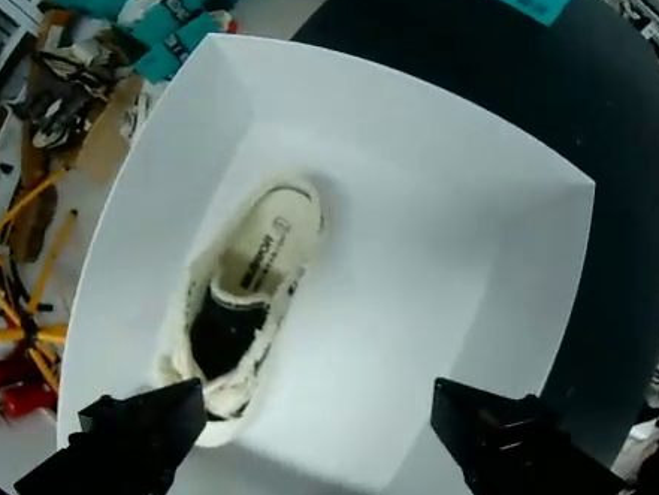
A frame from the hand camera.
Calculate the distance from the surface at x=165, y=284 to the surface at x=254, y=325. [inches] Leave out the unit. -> 4.6
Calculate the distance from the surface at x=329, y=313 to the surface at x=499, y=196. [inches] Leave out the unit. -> 7.6
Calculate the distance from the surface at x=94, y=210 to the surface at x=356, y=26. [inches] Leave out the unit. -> 53.7
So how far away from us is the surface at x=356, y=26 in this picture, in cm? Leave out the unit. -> 33.9
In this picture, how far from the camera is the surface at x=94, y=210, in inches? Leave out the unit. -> 45.1
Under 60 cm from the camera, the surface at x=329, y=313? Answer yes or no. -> yes
